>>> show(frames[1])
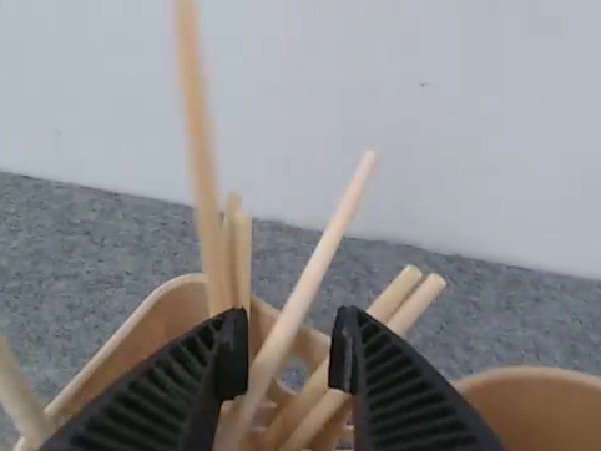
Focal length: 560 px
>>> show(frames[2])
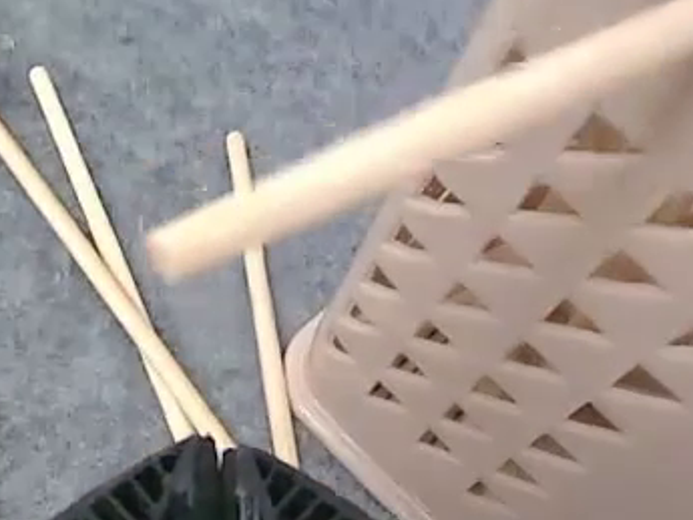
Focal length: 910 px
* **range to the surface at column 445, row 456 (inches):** 8.0
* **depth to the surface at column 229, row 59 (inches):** 10.9
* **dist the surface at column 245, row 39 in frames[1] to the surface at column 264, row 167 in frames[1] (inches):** 3.5
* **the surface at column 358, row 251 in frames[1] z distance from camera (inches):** 14.9
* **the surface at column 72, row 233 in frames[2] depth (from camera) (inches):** 9.3
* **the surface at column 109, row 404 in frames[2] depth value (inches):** 8.5
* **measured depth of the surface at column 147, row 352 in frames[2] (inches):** 8.8
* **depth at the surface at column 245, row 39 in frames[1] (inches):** 12.7
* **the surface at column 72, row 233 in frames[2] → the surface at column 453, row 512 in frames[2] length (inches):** 4.7
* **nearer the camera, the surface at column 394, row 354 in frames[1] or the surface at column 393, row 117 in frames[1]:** surface at column 394, row 354 in frames[1]
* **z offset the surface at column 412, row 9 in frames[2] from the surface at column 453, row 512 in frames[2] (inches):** 3.5
